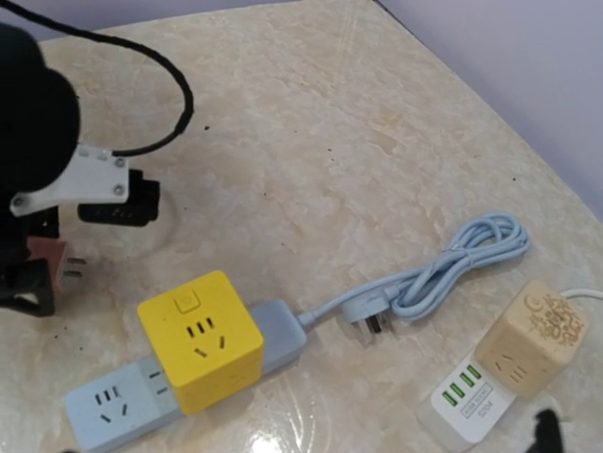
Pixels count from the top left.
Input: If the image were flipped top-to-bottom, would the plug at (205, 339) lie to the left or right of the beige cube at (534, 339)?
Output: Left
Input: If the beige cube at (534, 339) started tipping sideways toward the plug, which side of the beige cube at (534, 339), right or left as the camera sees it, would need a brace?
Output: Left
